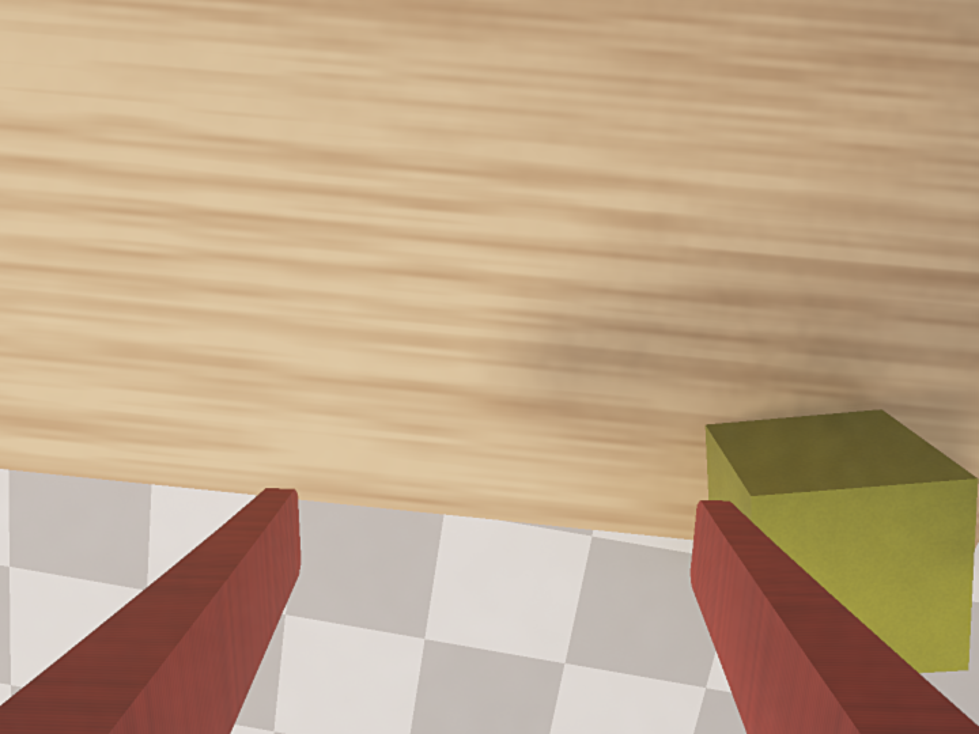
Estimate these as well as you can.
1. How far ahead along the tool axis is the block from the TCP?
Roughly 3.4 cm ahead of the tips.
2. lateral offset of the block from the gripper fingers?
Just about 7.7 cm to the right.
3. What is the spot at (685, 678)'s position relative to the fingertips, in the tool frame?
It's 5.6 cm to the right, 9.1 cm down and 8.2 cm forward.
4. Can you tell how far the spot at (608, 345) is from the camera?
That's 20.3 cm.
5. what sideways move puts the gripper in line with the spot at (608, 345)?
My estimate is 2.9 cm to the right.
